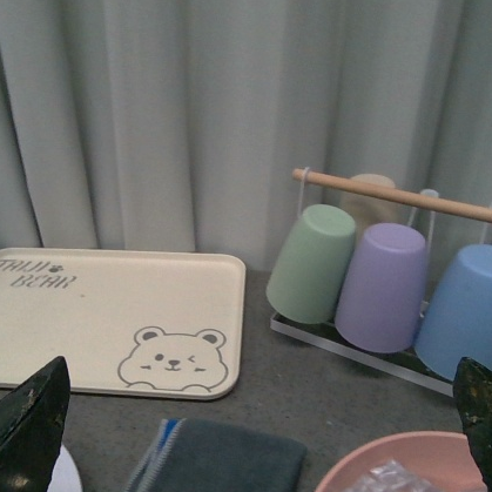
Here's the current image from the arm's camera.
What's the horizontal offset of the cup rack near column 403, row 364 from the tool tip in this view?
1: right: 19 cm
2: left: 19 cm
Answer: 1
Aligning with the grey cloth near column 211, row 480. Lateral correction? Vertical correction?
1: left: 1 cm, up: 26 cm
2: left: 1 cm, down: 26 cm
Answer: 2
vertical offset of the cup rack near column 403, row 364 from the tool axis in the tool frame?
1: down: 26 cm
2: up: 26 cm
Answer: 1
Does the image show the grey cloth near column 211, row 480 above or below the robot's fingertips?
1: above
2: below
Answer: 2
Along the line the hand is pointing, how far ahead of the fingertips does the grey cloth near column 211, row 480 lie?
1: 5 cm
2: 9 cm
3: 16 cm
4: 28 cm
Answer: 3
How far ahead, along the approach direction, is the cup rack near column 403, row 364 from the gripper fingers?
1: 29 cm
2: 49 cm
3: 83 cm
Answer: 1
